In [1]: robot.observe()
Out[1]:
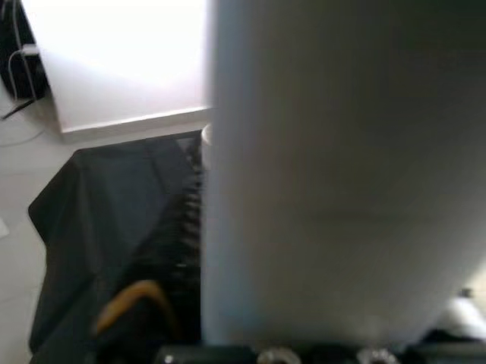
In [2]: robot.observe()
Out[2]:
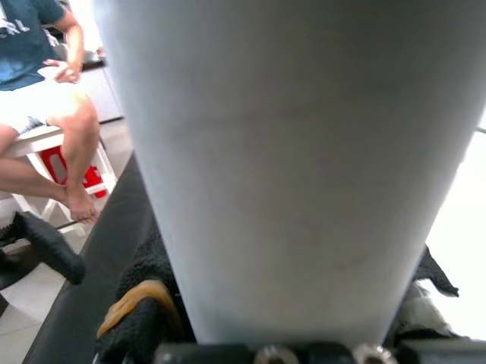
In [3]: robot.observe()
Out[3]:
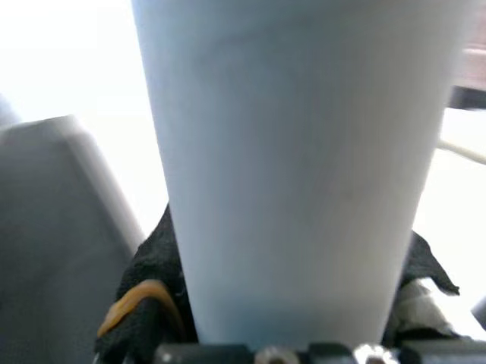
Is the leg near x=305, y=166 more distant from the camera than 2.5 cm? Yes
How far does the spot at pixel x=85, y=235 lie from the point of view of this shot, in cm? 22.1 cm
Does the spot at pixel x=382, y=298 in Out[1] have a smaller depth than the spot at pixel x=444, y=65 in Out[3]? No
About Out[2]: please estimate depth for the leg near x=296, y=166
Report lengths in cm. 5.1 cm
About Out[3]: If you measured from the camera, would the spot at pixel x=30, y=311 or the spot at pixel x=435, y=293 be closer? The spot at pixel x=435, y=293
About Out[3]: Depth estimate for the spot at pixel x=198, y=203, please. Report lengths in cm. 6.1 cm
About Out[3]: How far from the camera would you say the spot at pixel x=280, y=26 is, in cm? 4.3 cm
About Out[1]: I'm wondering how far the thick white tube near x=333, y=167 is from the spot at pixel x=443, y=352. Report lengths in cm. 5.1 cm
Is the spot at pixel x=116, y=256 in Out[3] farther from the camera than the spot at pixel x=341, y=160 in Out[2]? Yes
